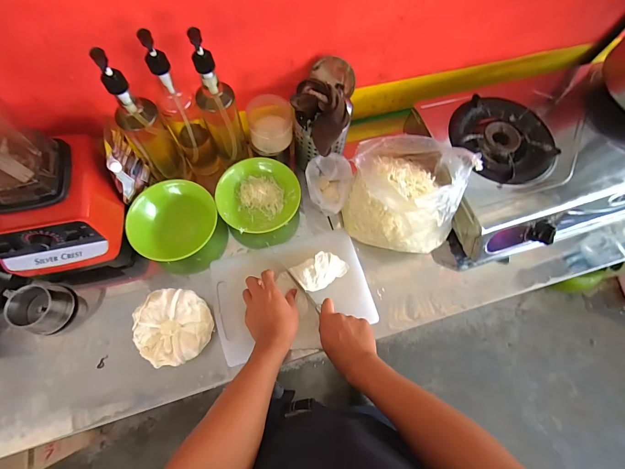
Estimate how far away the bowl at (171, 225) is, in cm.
63.3
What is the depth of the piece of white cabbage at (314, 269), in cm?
62.9
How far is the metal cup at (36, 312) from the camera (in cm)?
57.0
